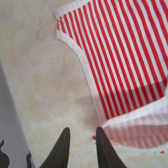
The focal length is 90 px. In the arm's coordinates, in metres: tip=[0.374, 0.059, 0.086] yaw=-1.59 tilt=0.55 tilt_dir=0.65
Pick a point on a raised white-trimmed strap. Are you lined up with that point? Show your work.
Raised white-trimmed strap: pixel (149, 110)
Where the gripper would land: (96, 109)
Gap right in the image ≈ 0.081 m
Gap up in the image ≈ 0.008 m
Image right, in the arm's axes = (cos(yaw), sin(yaw)) = (cos(-1.59), sin(-1.59)) = (-0.019, -1.000)
Image up, in the arm's axes = (-sin(yaw), cos(yaw)) = (1.000, -0.019)
Move = gap right × image right + gap up × image up = 0.081 × (-0.019, -1.000) + 0.008 × (1.000, -0.019) = (0.006, -0.081) m
Target = tip + move = (0.374, 0.059) + (0.006, -0.081) = (0.380, -0.022) m
Distance to move = √(0.006² + (-0.081)²) = 0.081 m
Lined up (within 0.02 m)? 0.081 ≥ 0.02, so no
